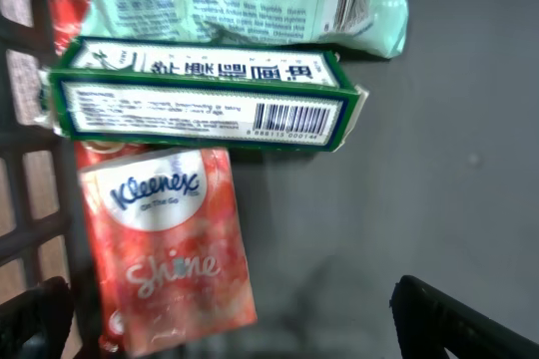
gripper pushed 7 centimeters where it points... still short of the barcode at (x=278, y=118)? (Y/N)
N.
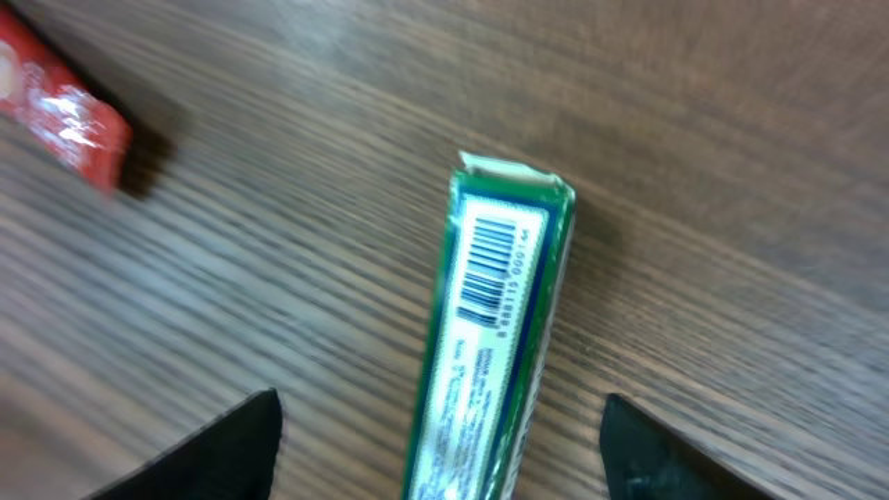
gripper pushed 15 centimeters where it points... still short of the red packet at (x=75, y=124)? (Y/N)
N.
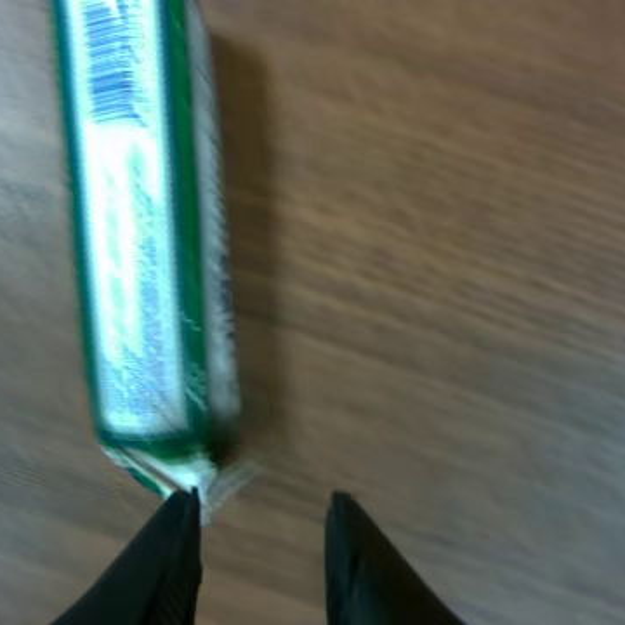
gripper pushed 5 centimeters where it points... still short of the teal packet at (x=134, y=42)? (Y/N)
N.
